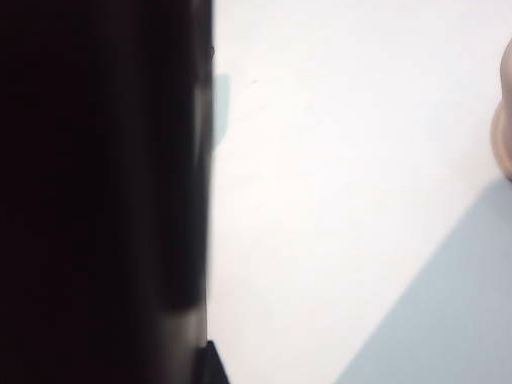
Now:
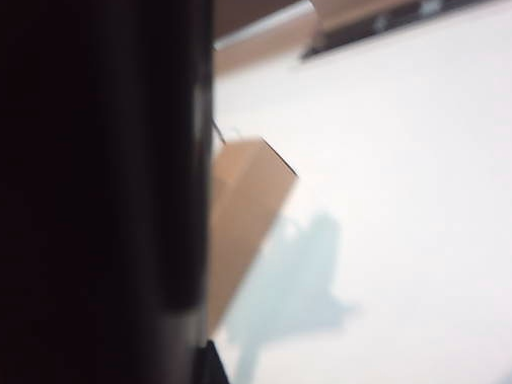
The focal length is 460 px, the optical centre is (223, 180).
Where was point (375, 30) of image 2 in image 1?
out of view
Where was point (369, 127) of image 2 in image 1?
out of view
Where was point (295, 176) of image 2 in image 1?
[216, 52]
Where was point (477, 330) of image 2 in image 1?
[393, 141]
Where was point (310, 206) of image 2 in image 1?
[232, 76]
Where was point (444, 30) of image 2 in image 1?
out of view
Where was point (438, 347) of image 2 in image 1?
[357, 168]
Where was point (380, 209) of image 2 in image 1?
[297, 56]
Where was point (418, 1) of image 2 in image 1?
out of view
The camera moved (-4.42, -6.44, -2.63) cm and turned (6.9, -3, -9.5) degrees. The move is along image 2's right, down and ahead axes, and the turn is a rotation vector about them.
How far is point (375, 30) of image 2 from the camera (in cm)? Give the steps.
In image 1: out of view, so can't triangulate
Depth ≈ 57.6 cm
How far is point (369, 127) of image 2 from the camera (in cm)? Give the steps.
In image 1: out of view, so can't triangulate
Depth ≈ 46.4 cm
